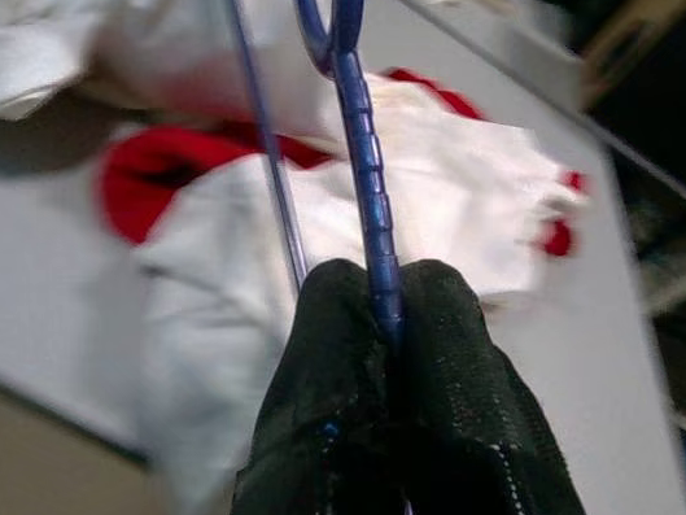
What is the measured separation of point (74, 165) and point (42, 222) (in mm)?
43

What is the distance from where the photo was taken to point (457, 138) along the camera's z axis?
0.391 metres

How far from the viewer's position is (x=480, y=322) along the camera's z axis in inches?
3.00

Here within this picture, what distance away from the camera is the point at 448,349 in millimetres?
67

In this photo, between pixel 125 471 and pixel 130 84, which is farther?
pixel 130 84

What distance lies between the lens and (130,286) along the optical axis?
271 mm

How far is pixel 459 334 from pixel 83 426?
212 mm

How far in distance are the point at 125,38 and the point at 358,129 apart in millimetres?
225

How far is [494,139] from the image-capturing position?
0.423 m

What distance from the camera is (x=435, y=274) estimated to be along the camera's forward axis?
85 millimetres

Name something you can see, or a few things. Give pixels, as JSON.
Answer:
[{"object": "blue hanger", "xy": [354, 136]}]

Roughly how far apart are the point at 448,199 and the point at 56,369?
0.219 meters

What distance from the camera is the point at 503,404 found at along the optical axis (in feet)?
0.200

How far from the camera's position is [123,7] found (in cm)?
25.2

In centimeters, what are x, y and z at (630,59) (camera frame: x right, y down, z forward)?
(43.9, -30.2, 78.6)

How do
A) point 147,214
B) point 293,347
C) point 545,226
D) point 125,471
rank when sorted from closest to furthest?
point 293,347 < point 125,471 < point 147,214 < point 545,226

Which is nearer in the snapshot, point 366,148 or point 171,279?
point 366,148

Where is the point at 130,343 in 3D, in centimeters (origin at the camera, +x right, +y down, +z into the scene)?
(-10.2, 4.1, 25.5)
